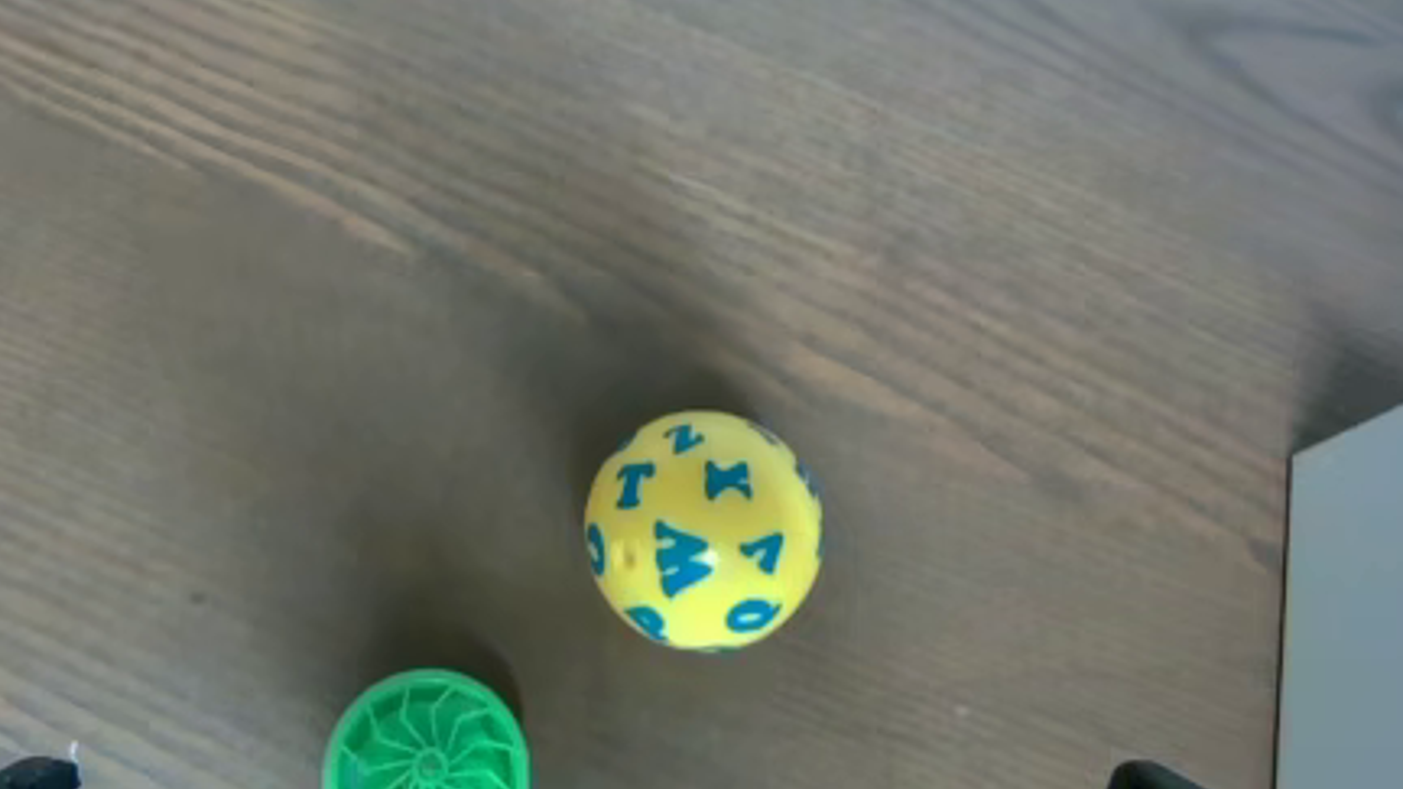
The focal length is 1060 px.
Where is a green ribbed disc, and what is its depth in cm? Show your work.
Position in the image: (423, 784)
Edge pixels: (326, 776), (527, 776)
Apparent span = 527 − 326 = 201 px
Actual span ≈ 5.0 cm
Distance = focal length × actual span / apparent span = 1060 × 5.0 / 201 = 26.4 cm
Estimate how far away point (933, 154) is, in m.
0.404
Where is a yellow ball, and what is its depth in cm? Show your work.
Position in the image: (706, 514)
Edge pixels: (586, 530), (820, 530)
Apparent span = 820 − 586 = 234 px
Actual span ≈ 6.0 cm
Distance = focal length × actual span / apparent span = 1060 × 6.0 / 234 = 27.2 cm
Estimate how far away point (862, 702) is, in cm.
31.7
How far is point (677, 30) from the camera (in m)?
0.404
